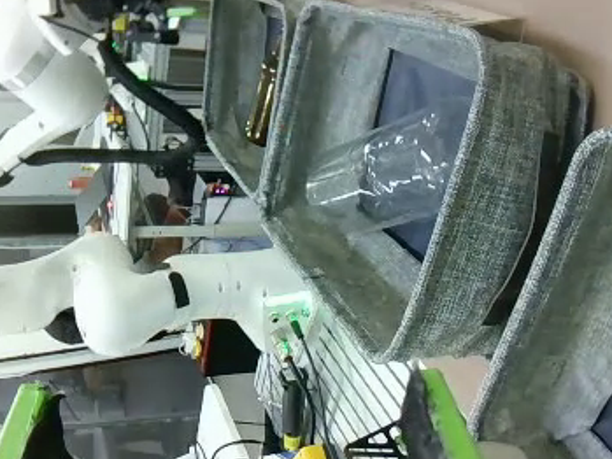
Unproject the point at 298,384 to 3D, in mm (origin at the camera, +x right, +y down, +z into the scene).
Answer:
(-8, 265, 1069)

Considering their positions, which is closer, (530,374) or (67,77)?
(530,374)

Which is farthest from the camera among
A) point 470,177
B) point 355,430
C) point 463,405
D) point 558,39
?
point 355,430

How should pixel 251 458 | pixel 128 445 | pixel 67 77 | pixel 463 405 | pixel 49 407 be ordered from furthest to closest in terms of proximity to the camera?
pixel 128 445 → pixel 251 458 → pixel 67 77 → pixel 463 405 → pixel 49 407

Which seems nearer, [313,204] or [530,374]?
[530,374]

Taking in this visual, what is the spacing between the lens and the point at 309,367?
1.07 m

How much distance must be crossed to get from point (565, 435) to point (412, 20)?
294mm

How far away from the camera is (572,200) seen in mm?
303

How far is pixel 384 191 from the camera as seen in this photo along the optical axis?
606 mm

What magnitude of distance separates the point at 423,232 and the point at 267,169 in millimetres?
170

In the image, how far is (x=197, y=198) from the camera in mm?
2733

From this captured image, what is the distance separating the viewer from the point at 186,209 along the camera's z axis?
2.76 metres

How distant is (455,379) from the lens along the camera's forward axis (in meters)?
0.52

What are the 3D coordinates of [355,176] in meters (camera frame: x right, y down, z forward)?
(0.050, -0.053, 0.637)

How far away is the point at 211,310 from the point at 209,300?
2.3cm

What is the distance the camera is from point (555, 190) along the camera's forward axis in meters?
0.38

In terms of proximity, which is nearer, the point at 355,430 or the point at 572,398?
the point at 572,398

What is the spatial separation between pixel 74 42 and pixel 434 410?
64.4 cm

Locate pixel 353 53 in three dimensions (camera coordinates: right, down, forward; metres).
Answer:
(0.048, -0.170, 0.601)

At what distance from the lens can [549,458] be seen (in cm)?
38.5

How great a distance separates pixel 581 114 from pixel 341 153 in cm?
29.5

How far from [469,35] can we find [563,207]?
0.12 m

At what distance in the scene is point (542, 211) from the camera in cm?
38.2
